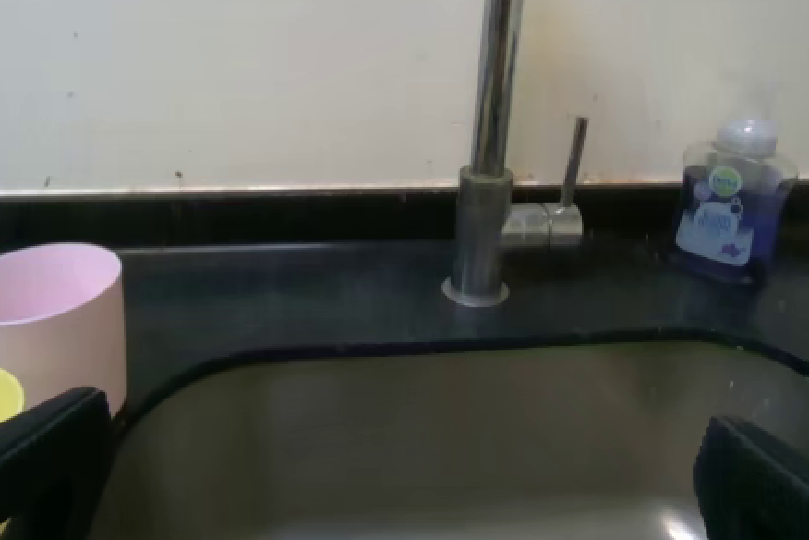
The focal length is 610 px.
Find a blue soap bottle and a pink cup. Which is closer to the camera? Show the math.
Blue soap bottle: at (741, 178), depth: about 45.1 cm
Pink cup: at (34, 302), depth: about 31.9 cm
Compare the depths: 31.9 < 45.1
Answer: pink cup
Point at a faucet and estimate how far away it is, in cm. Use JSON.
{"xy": [499, 226], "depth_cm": 40.7}
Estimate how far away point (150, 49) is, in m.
0.444
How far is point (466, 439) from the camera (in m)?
0.405
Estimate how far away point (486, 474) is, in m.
0.416
